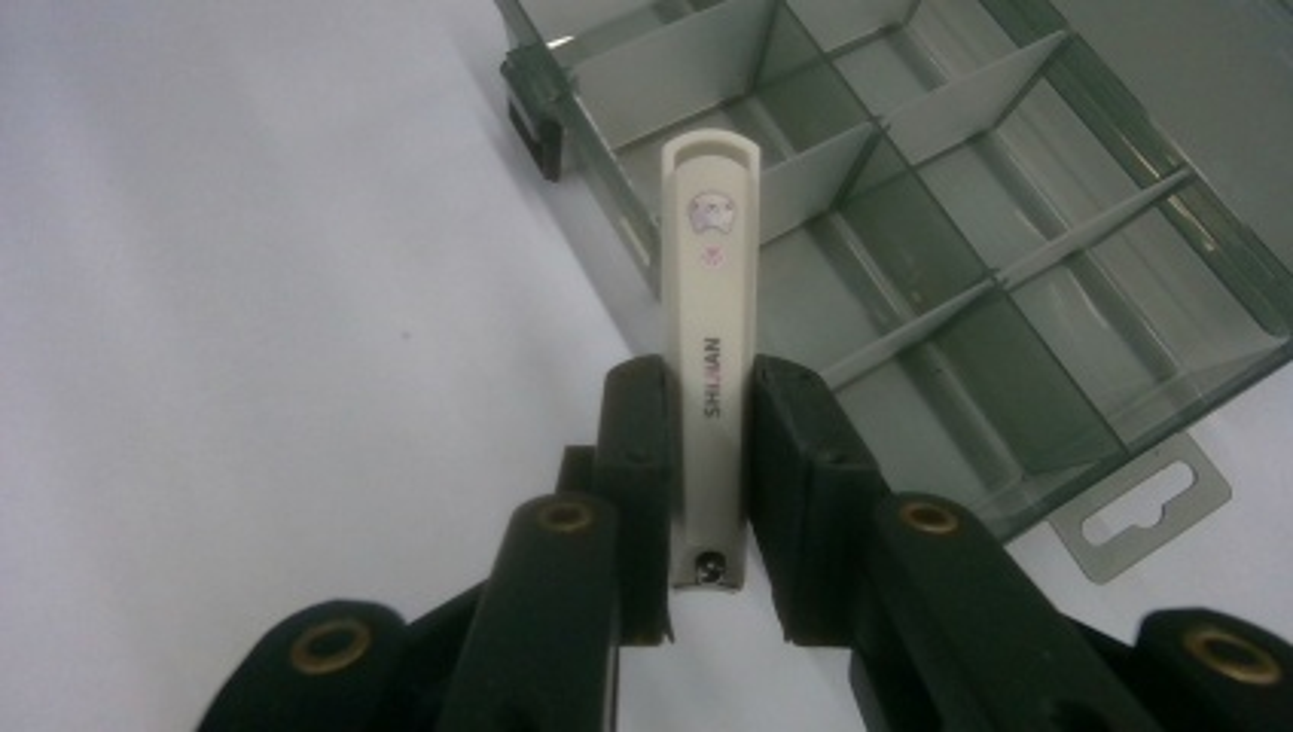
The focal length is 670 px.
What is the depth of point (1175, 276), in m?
0.198
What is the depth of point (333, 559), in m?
0.167
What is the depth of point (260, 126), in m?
0.204
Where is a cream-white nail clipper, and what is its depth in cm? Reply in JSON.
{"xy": [709, 324], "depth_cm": 8.5}
